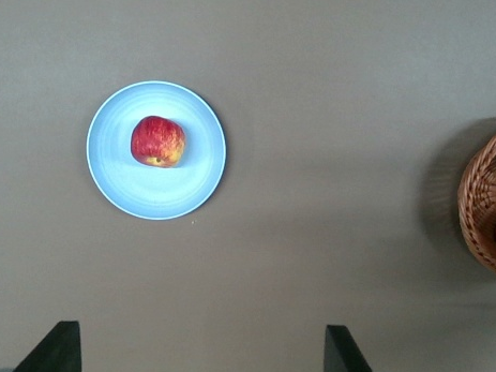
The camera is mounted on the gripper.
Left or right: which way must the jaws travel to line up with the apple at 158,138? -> left
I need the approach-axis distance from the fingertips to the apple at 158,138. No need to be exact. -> 38cm
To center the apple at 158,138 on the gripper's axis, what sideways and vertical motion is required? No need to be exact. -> left: 8cm / up: 10cm
